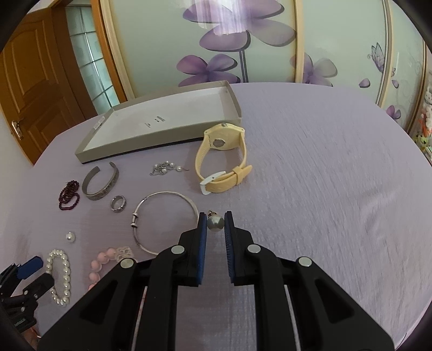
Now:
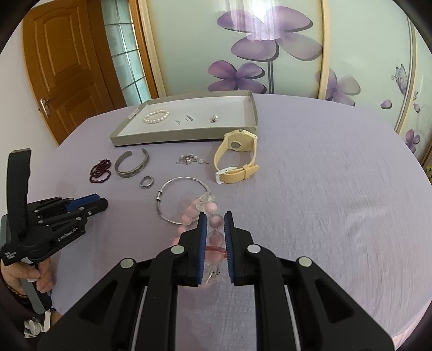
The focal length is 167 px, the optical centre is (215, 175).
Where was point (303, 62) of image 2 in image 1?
[276, 48]
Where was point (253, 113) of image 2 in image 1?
[232, 104]
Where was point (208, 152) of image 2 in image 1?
[186, 157]
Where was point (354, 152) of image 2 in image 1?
[350, 135]
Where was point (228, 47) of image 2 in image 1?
[196, 40]
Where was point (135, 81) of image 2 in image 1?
[105, 90]
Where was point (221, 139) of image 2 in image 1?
[201, 138]
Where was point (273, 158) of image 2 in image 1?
[266, 153]
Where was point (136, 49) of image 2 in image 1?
[103, 56]
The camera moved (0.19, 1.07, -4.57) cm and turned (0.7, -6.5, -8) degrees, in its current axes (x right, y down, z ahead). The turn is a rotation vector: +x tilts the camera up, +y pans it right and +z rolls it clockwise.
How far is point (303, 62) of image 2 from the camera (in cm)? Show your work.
In image 1: (276, 48)
Lens distortion: too large to triangulate
Depth by eye ≈ 55.9 cm
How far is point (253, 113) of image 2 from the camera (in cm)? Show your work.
In image 1: (232, 104)
Lens distortion: too large to triangulate
Depth by eye ≈ 32.0 cm
